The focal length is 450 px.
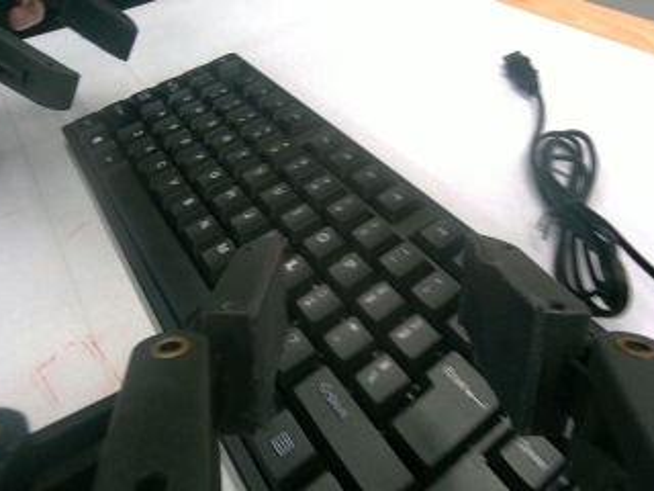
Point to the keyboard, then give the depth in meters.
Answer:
(240, 174), 0.228 meters

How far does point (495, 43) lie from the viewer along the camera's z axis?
331 millimetres

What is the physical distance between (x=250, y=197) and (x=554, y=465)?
0.16 m

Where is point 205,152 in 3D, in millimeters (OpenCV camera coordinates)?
(-65, -50, 240)

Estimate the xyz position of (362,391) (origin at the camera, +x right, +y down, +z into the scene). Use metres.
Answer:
(0.012, 0.048, 0.147)

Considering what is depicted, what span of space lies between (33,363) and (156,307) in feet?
0.19

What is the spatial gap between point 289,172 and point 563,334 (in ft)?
0.55

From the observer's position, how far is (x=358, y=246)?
18.8cm

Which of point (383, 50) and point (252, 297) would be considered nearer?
point (252, 297)

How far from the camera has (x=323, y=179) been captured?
21.5 centimetres

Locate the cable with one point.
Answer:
(577, 205)

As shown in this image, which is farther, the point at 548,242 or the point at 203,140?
the point at 203,140

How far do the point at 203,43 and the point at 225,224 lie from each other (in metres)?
0.23

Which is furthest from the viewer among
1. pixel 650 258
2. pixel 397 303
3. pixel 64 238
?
pixel 64 238

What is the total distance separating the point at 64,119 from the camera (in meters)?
0.31

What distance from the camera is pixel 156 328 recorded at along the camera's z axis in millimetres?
194

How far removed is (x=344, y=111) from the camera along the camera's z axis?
11.37 inches

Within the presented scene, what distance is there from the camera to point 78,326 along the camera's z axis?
0.20 metres

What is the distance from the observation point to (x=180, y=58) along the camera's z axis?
0.36 metres
